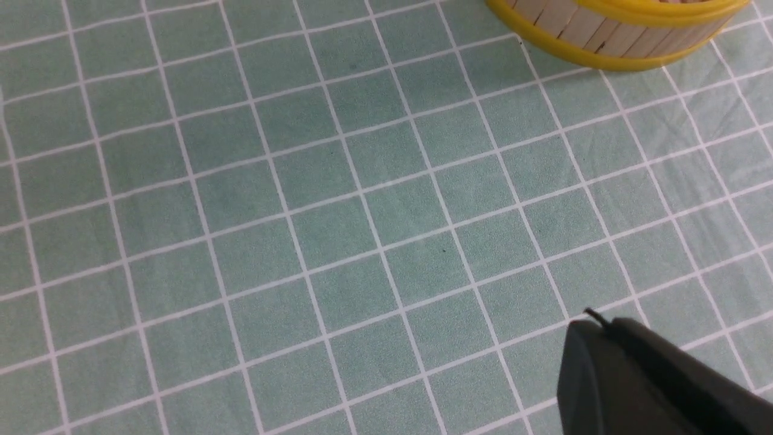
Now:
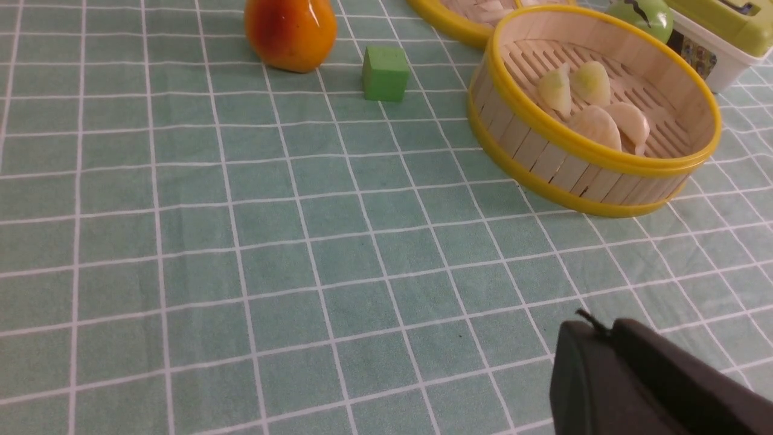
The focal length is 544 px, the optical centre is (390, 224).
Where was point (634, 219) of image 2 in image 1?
[663, 69]
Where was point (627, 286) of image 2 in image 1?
[643, 163]
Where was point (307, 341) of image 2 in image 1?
[277, 278]
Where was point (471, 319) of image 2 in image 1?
[456, 229]
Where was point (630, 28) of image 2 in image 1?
out of view
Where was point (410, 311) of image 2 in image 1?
[389, 228]
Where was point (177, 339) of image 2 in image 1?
[141, 293]
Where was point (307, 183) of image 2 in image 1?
[260, 79]
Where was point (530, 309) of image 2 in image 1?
[525, 208]
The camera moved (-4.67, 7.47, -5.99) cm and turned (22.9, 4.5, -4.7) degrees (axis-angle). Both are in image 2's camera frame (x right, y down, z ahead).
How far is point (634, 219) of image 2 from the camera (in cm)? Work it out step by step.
In image 1: (663, 69)
Lens distortion: small
Corrected for the turn = (663, 69) rotated by (-22.9, -4.5, 4.7) degrees = (608, 312)
Shift in y = 312 - 219 = 93 px
Pixels from centre = 312 - 224 = 88 px
Depth = (focal length * move down - pixels from centre * move ahead) / shift = (544 * 7.47 - 88 * (-5.99)) / 93 = (4063.68 - (-527.12)) / 93 = 4590.8 / 93 = 49.4 cm
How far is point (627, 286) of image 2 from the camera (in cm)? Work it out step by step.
In image 1: (643, 163)
Lens distortion: small
Corrected for the turn = (643, 163) rotated by (-22.9, -4.5, 4.7) degrees = (597, 403)
Shift in y = 403 - 286 = 117 px
Pixels from centre = 403 - 224 = 179 px
Depth = (focal length * move down - pixels from centre * move ahead) / shift = (544 * 7.47 - 179 * (-5.99)) / 117 = (4063.68 - (-1072.21)) / 117 = 5135.89 / 117 = 43.9 cm
